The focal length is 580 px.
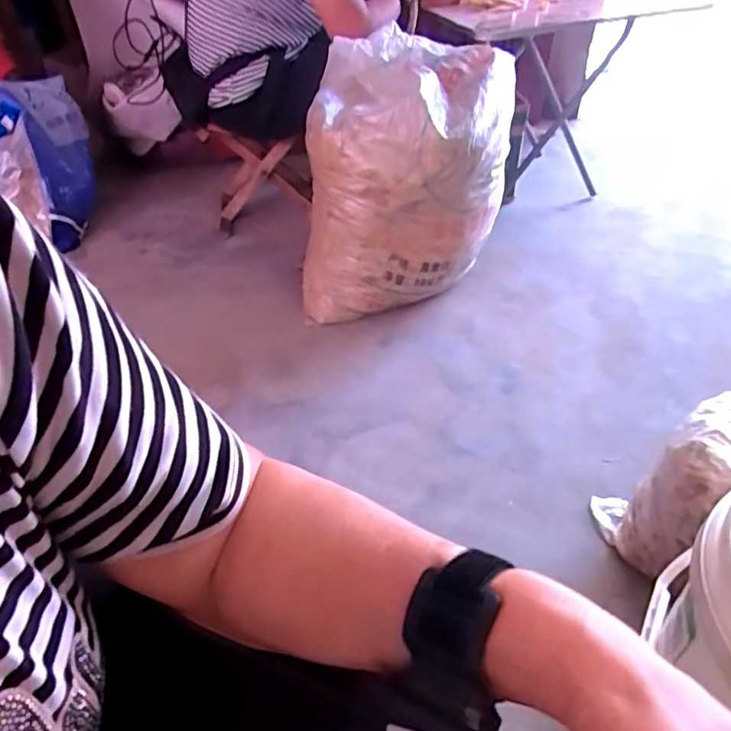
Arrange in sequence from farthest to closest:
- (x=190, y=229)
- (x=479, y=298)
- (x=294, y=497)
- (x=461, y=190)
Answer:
1. (x=190, y=229)
2. (x=479, y=298)
3. (x=461, y=190)
4. (x=294, y=497)

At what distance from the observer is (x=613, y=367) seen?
115.1cm

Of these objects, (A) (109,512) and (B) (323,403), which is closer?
(A) (109,512)

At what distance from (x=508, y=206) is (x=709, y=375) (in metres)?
0.736

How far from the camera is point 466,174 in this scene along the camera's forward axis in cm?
108.3

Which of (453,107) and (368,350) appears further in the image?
(368,350)

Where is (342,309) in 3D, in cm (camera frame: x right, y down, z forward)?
(-4.8, -11.5, 119.8)

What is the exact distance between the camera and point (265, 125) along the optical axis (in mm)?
1380

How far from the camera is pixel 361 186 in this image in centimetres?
106.6

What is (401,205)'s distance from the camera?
1087mm

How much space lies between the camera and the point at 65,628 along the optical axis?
9.62 inches

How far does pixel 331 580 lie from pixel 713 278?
142.7 centimetres

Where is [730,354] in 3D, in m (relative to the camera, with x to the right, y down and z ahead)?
(0.733, -0.022, 1.174)

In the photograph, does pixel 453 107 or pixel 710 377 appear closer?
pixel 453 107

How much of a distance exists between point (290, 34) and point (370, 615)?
121.9cm

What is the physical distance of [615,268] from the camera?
140.3 cm

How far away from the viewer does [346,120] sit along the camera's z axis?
1039 millimetres

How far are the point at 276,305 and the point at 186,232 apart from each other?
40.7 centimetres

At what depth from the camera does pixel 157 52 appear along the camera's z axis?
133.1 cm

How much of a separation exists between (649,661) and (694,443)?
655 mm

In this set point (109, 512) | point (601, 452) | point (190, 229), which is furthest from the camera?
point (190, 229)

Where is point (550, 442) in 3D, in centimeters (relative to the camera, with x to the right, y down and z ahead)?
(32.4, 13.5, 102.7)

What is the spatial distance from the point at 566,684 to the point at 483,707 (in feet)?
0.138
